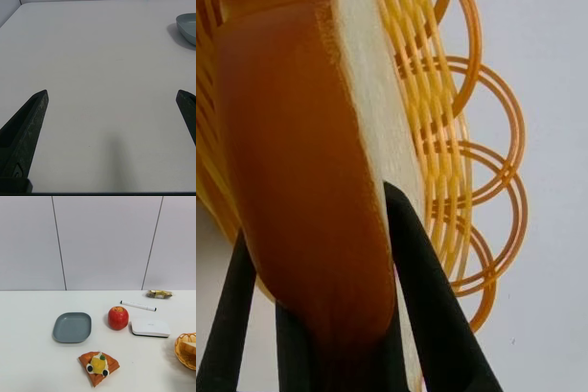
**Question:** quick q: the slice at pixel (312,166) under 10 cm from the cam? Return a boolean.
**Answer:** true

**Question:** Given the spot at pixel (574,342) and the spot at pixel (384,337), return the one closer to the camera.
**Answer:** It's the spot at pixel (384,337).

**Question:** Okay, the spot at pixel (325,263) versus the spot at pixel (529,104): which one's closer to the camera?
**Answer:** The spot at pixel (325,263) is closest.

**Question:** Report the depth value at the spot at pixel (412,70). I need it in centimeters.
**Answer:** 21.2 cm from the camera.

**Question:** Not the pixel distance, the real one: how far is the slice at pixel (312,166) from the spot at pixel (412,70) (centimeters)?
**Answer:** Estimated: 13.8 cm.

**Question:** Quick sanity check: the spot at pixel (250,99) more than 20 cm out from the camera? Return a boolean.
**Answer:** false

